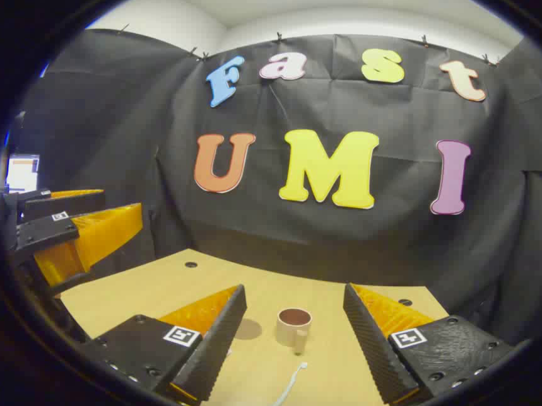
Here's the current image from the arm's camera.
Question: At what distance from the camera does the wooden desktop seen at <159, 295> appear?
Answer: 52.1 centimetres

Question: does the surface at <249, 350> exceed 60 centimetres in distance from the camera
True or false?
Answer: false

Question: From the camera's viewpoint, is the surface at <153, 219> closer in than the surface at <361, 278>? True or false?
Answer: false

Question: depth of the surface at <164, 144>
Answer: 100.5 centimetres

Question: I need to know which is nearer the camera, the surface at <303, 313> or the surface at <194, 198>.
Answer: the surface at <303, 313>

